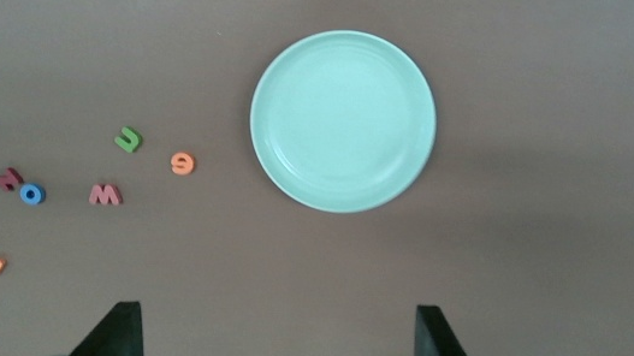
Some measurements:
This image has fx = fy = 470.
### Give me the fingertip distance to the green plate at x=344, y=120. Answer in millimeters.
About 371 mm

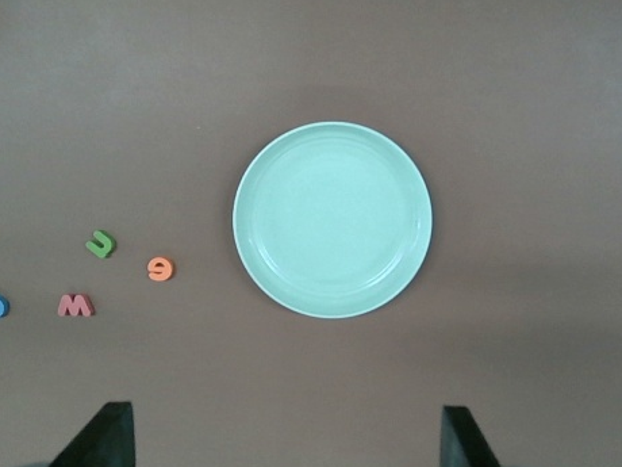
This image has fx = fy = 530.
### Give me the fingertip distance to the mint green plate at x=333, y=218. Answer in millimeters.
About 385 mm

